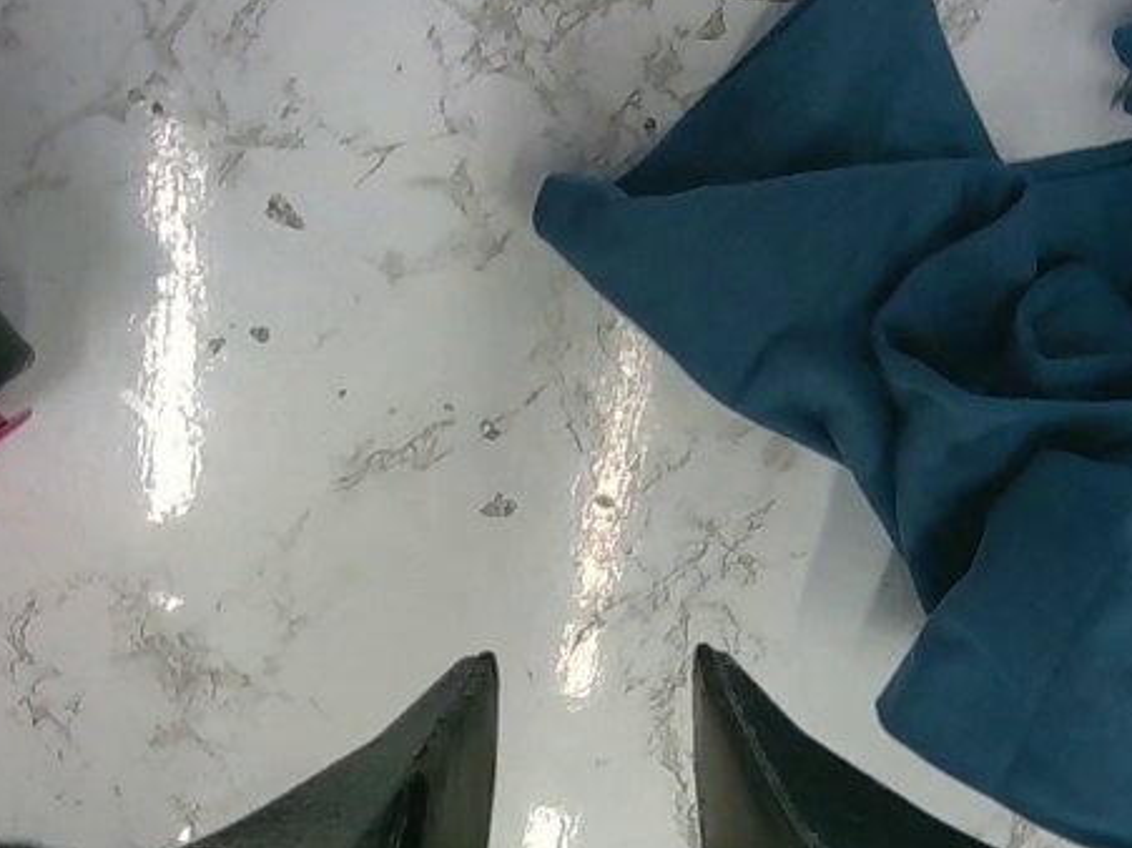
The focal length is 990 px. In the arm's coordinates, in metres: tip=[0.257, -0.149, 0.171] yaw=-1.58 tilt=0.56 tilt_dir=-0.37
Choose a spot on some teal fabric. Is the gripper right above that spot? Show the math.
Teal fabric: at (1093, 375)
Going straight down, the gripper lands at: (480, 432)
Error right in the image ≈ 0.165 m
Error up in the image ≈ 0.021 m
Image right, in the arm's axes = (cos(yaw), sin(yaw)) = (cos(-1.58), sin(-1.58)) = (-0.009, -1.000)
Image up, in the arm's axes = (-sin(yaw), cos(yaw)) = (1.000, -0.009)
Move = error right × image right + error up × image up = 0.165 × (-0.009, -1.000) + 0.021 × (1.000, -0.009) = (0.020, -0.165) m
Target = tip + move = (0.257, -0.149) + (0.020, -0.165) = (0.277, -0.314) m
Distance to move = √(0.020² + (-0.165)²) = 0.166 m
Lined up (within 0.02 m)? 0.166 ≥ 0.02, so no
